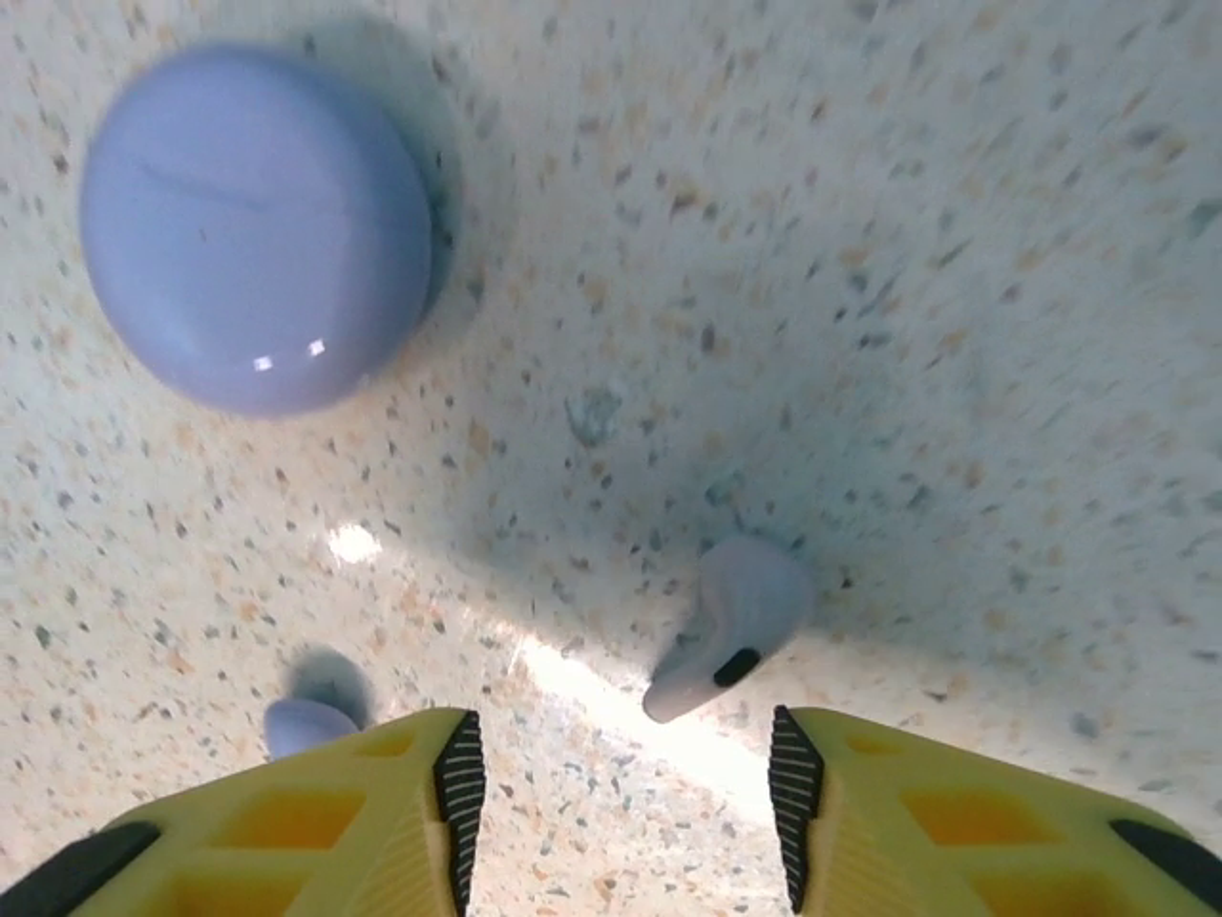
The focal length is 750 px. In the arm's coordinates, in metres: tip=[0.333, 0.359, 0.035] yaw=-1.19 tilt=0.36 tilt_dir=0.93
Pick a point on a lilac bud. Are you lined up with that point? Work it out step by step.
Lilac bud: at (736, 621)
Where the gripper would land: (653, 667)
Offset right in the picture: about 0.013 m
Offset up in the picture: about 0.010 m
Picture right, in the arm's axes = (cos(yaw), sin(yaw)) = (cos(-1.19), sin(-1.19)) = (0.372, -0.928)
Picture up, in the arm's axes = (-sin(yaw), cos(yaw)) = (0.928, 0.372)
Move = offset right * picture right + offset up * picture up = 0.013 * (0.372, -0.928) + 0.010 * (0.928, 0.372) = (0.014, -0.008) m
New position = tip + move = (0.333, 0.359) + (0.014, -0.008) = (0.347, 0.351) m
Distance to move = sqrt(0.014^2 + (-0.008)^2) = 0.016 m
Lined up (within 0.02 m)? 0.016 < 0.02, so yes
